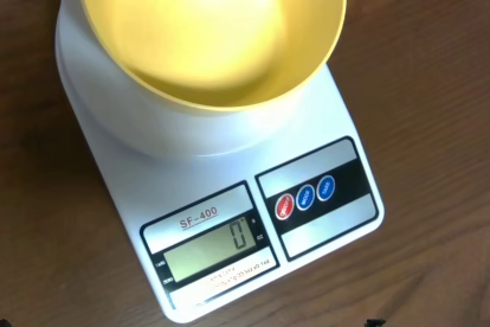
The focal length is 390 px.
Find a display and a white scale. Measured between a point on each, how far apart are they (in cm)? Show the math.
Display: at (227, 241), depth ≈ 22.3 cm
White scale: at (234, 215), depth ≈ 22.3 cm
Difference in the image plane ≈ 1.6 cm
Depth difference = 22.3 - 22.3 = 0.0 cm
Distance = √(difference in the image plane² + depth difference²) = √(1.6² + 0.0²) = 1.6 cm
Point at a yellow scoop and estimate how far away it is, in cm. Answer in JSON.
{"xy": [221, 53], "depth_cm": 20.8}
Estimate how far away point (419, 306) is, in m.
0.257
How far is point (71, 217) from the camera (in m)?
0.230
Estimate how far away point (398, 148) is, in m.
0.264
